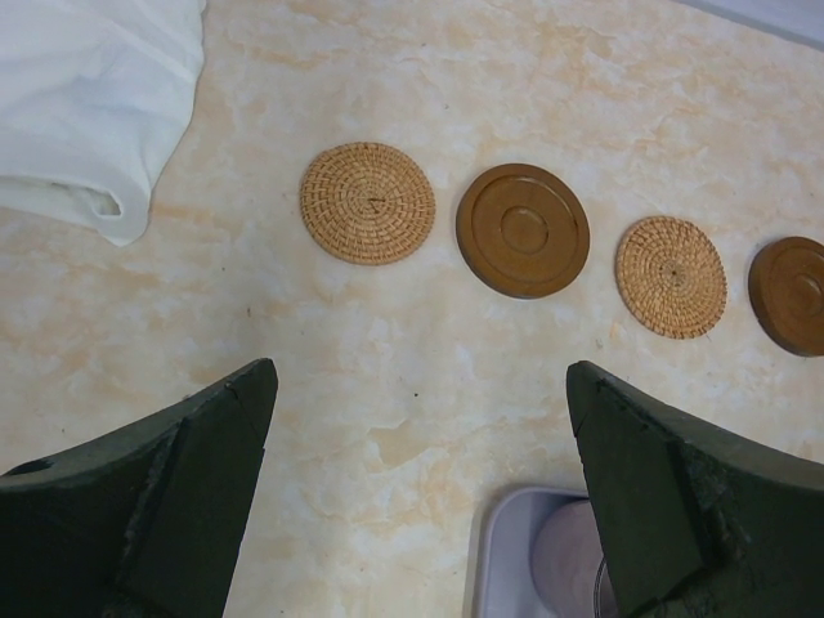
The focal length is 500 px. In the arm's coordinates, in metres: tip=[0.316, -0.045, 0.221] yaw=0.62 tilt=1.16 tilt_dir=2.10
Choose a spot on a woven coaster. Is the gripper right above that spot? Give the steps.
Woven coaster: at (367, 200)
Spot straight below the gripper: (359, 419)
Gap right in the picture ≈ -0.001 m
Gap up in the picture ≈ 0.157 m
Picture right, in the arm's axes = (cos(yaw), sin(yaw)) = (cos(0.62), sin(0.62)) = (0.814, 0.581)
Picture up, in the arm's axes = (-sin(yaw), cos(yaw)) = (-0.581, 0.814)
Move = gap right · picture right + gap up · picture up = -0.001 · (0.814, 0.581) + 0.157 · (-0.581, 0.814) = (-0.092, 0.127) m
Goal = tip + move = (0.316, -0.045) + (-0.092, 0.127) = (0.224, 0.082) m
Distance to move = √((-0.092)² + 0.127²) = 0.157 m
Lined up (within 0.02 m)? 0.157 ≥ 0.02, so no
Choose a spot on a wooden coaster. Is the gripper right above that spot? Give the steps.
Wooden coaster: at (522, 225)
Spot straight below the gripper: (359, 419)
Gap right in the picture ≈ 0.121 m
Gap up in the picture ≈ 0.150 m
Picture right, in the arm's axes = (cos(yaw), sin(yaw)) = (cos(0.62), sin(0.62)) = (0.814, 0.581)
Picture up, in the arm's axes = (-sin(yaw), cos(yaw)) = (-0.581, 0.814)
Move = gap right · picture right + gap up · picture up = 0.121 · (0.814, 0.581) + 0.150 · (-0.581, 0.814) = (0.011, 0.192) m
Goal = tip + move = (0.316, -0.045) + (0.011, 0.192) = (0.327, 0.147) m
Distance to move = √(0.011² + 0.192²) = 0.192 m
Lined up (within 0.02 m)? 0.192 ≥ 0.02, so no
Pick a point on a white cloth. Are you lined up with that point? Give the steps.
White cloth: at (98, 74)
Spot straight below the gripper: (359, 419)
Gap right in the picture ≈ -0.186 m
Gap up in the picture ≈ 0.218 m
Picture right, in the arm's axes = (cos(yaw), sin(yaw)) = (cos(0.62), sin(0.62)) = (0.814, 0.581)
Picture up, in the arm's axes = (-sin(yaw), cos(yaw)) = (-0.581, 0.814)
Move = gap right · picture right + gap up · picture up = -0.186 · (0.814, 0.581) + 0.218 · (-0.581, 0.814) = (-0.278, 0.069) m
Goal = tip + move = (0.316, -0.045) + (-0.278, 0.069) = (0.038, 0.024) m
Distance to move = √((-0.278)² + 0.069²) = 0.286 m
Lined up (within 0.02 m)? 0.286 ≥ 0.02, so no
